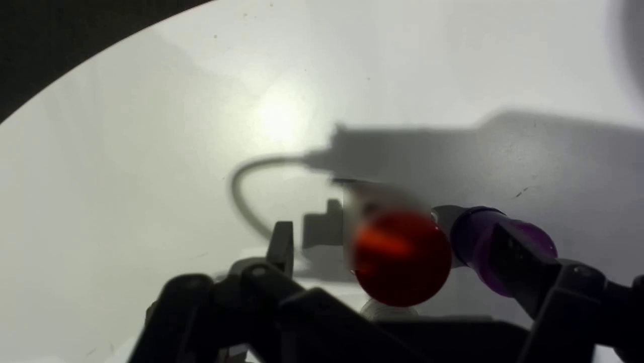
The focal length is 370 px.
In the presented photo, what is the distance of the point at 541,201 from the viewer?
0.265 meters

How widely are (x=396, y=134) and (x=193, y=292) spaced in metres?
0.193

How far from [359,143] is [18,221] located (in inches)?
10.17

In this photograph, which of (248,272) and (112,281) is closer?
(248,272)

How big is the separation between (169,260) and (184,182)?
2.35 inches

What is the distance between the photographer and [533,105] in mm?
257

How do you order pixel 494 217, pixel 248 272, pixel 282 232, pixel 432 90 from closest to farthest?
pixel 248 272 < pixel 282 232 < pixel 494 217 < pixel 432 90

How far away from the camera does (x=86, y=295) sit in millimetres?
279

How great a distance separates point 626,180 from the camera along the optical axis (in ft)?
0.858

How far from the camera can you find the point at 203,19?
0.254 metres

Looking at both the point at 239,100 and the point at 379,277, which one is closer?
the point at 379,277

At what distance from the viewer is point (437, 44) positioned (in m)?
0.253

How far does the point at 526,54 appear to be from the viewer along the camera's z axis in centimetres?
25.3

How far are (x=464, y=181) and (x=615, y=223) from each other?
0.372 feet

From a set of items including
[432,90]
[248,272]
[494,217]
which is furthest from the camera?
[432,90]

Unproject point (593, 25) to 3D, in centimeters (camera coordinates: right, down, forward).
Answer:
(18.2, -10.6, 24.9)

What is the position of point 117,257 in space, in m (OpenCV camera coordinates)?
(-0.153, 0.055, 0.275)

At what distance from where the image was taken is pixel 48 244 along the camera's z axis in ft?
0.904

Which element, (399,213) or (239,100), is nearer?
(399,213)

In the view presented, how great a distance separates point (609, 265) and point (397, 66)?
212 millimetres

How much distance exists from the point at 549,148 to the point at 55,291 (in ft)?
1.239

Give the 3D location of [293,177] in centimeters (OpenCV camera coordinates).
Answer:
(-2.2, -0.4, 26.6)

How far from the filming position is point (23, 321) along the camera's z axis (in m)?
0.284
